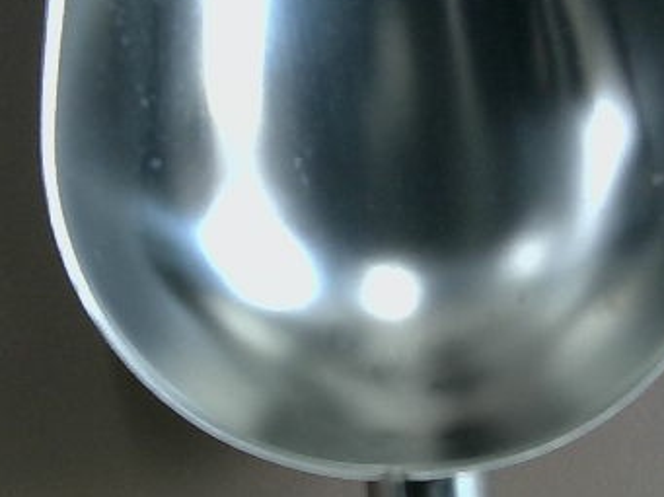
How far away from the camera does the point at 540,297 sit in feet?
0.465

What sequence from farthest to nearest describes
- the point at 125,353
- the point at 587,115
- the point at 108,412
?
1. the point at 108,412
2. the point at 587,115
3. the point at 125,353

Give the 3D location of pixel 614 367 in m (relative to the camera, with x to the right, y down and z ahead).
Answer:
(0.043, 0.018, 0.134)

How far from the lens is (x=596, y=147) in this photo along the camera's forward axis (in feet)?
0.478

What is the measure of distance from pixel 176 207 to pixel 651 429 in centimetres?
9.9

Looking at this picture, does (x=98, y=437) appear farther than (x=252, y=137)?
Yes

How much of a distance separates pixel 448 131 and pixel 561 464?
2.71 inches

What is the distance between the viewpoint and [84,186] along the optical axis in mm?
133

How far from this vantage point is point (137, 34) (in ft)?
0.469

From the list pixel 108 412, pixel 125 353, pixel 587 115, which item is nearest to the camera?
pixel 125 353

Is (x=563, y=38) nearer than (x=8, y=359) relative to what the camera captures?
Yes

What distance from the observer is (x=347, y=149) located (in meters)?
0.151

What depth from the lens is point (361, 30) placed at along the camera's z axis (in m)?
0.153

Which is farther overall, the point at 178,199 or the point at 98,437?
the point at 98,437

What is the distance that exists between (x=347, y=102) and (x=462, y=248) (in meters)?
0.031

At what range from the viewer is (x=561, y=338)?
0.138 m

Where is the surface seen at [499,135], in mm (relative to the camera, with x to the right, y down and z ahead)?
(28, -19, 149)

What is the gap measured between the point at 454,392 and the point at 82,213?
0.199ft

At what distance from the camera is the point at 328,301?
0.472ft

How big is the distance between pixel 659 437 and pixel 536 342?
0.160ft

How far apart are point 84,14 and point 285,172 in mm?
38

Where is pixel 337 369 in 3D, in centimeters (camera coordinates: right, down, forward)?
(0.1, 1.9, 13.8)

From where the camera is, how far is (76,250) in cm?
12.8
